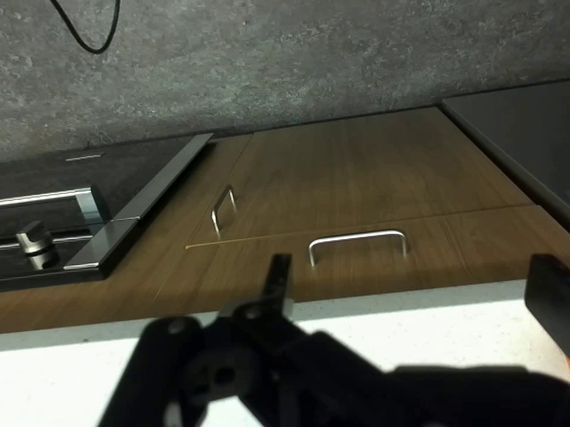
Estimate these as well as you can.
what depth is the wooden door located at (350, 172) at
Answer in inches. 28.2 in
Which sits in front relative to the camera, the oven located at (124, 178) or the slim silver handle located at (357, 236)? the slim silver handle
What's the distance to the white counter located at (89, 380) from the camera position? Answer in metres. 0.432 m
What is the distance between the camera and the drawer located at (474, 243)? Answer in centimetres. 45.8 cm
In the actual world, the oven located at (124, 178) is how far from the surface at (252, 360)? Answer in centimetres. 78.0 cm
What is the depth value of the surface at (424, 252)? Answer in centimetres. 46.0 cm
